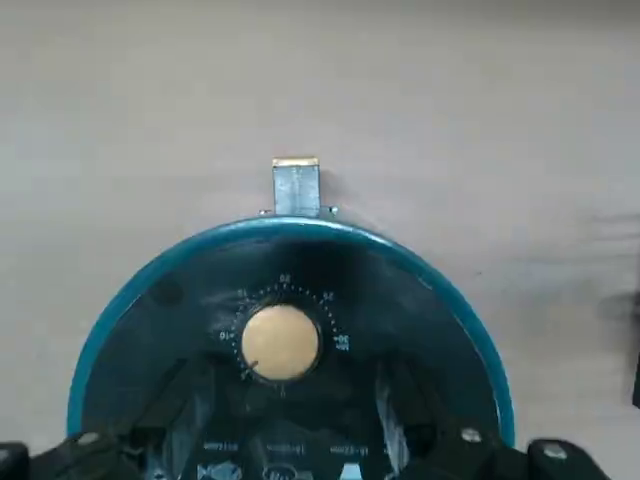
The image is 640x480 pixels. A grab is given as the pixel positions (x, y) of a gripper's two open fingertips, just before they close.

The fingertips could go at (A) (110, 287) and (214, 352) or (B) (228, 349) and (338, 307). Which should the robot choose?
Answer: B

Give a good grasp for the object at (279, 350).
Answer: [[222, 304], [344, 357]]

